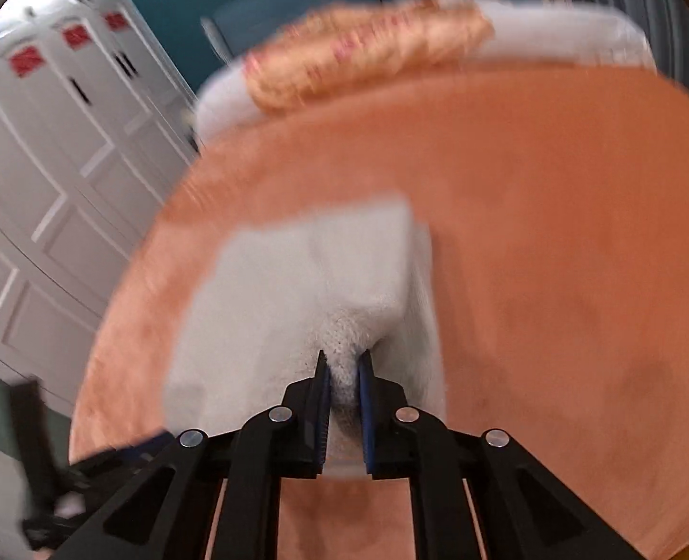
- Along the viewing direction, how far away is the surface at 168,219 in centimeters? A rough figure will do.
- 64 cm
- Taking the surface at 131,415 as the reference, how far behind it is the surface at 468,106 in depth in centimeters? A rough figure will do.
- 13 cm
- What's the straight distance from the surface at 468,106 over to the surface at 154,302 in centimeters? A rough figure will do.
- 65 cm
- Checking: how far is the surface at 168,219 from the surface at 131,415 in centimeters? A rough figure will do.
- 50 cm
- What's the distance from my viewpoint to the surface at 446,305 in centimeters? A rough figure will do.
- 23 cm
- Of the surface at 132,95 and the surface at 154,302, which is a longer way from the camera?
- the surface at 132,95
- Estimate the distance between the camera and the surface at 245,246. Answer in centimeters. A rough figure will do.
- 32 cm
